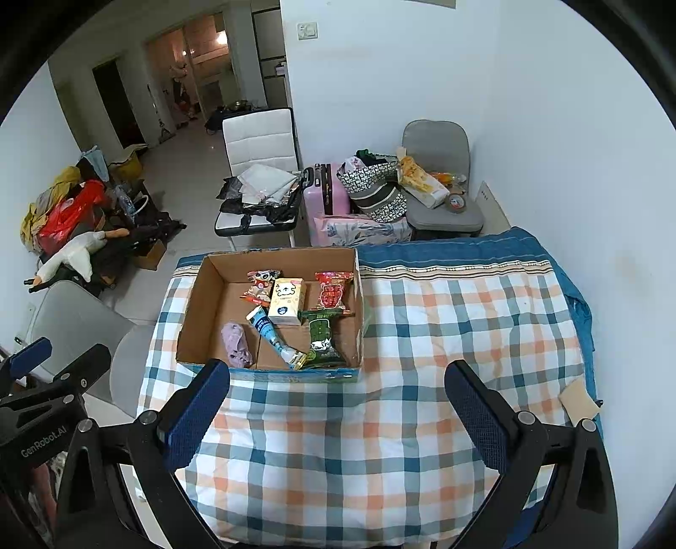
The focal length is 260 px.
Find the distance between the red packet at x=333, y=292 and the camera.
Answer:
Approx. 21.8 in.
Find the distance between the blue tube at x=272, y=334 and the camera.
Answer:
Approx. 20.1 in.
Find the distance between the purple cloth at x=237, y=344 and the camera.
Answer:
Approx. 18.4 in.
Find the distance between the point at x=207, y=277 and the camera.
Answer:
Approx. 21.1 in.
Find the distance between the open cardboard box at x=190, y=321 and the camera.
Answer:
Approx. 18.2 in.
